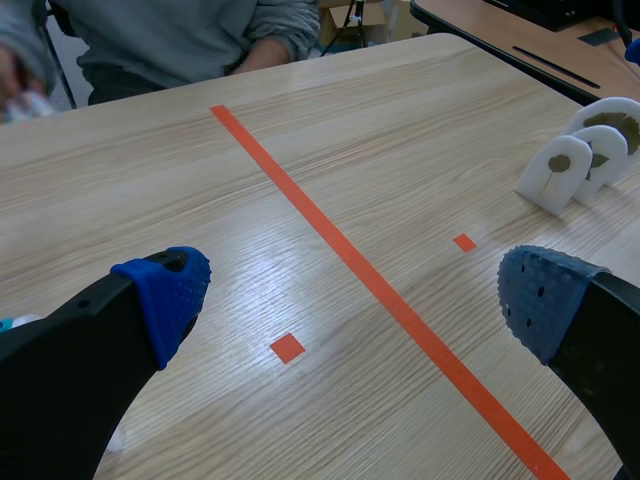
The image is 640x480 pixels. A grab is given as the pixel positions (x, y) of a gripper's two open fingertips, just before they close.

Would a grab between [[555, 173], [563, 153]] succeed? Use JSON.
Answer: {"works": true}

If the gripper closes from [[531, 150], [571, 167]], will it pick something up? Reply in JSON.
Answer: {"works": false, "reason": "finger_hits_object"}

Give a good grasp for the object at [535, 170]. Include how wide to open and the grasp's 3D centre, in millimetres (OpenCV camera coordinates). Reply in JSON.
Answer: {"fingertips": [[527, 144], [599, 186]], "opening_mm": 84, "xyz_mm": [257, -91, 422]}

